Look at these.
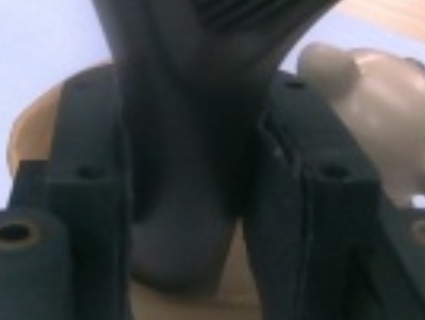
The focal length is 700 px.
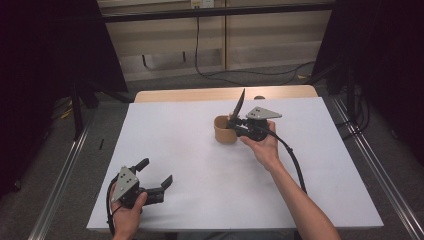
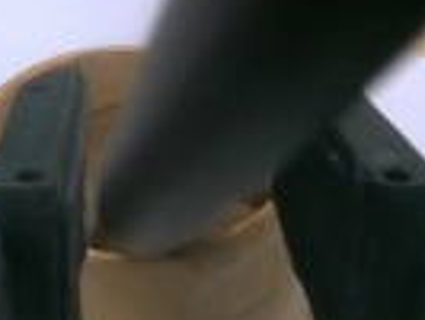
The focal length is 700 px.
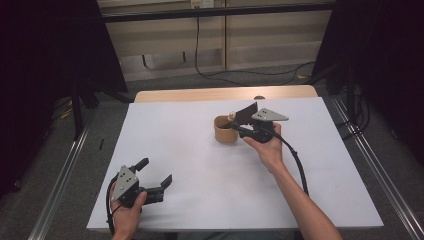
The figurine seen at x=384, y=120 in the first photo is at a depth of 0.113 meters.
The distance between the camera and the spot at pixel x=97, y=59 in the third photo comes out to 0.170 meters.
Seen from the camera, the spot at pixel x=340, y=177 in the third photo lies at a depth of 0.083 meters.
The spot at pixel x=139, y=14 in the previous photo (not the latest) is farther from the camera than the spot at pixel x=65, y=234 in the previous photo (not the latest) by 0.265 meters.
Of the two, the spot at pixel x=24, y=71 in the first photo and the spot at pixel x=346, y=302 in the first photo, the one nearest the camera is the spot at pixel x=346, y=302 in the first photo.
